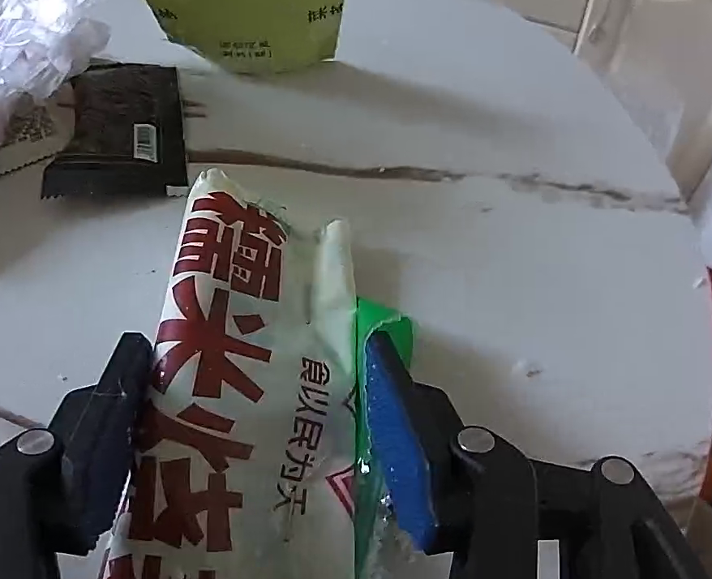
round white marble bench (x, y):
(499, 282)
farther object (pixel (285, 403) | pixel (80, 156)):
pixel (80, 156)
pixel (288, 570) depth from viewpoint (centimeters):
9.2
